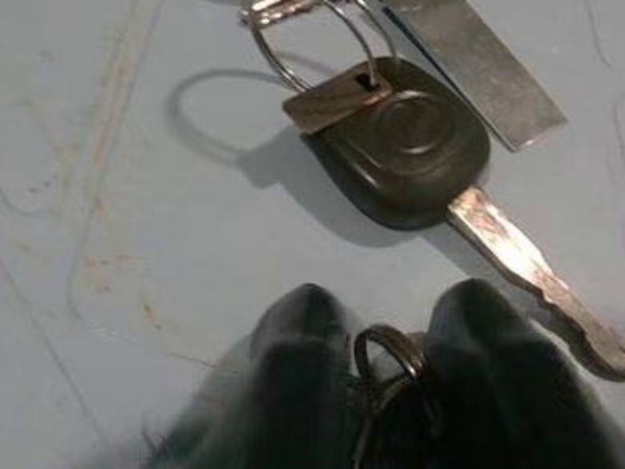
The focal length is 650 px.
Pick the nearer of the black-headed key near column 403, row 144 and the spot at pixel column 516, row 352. The spot at pixel column 516, row 352, I think.
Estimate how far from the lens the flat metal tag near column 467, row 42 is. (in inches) I'd estimate 6.0 in.
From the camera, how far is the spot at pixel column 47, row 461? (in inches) About 3.6 in.
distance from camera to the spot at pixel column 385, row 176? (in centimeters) Maybe 11.8 cm.
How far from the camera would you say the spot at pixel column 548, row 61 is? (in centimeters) Depth: 15.4 cm.
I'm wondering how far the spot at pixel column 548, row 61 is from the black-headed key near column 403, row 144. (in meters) Just about 0.056 m.
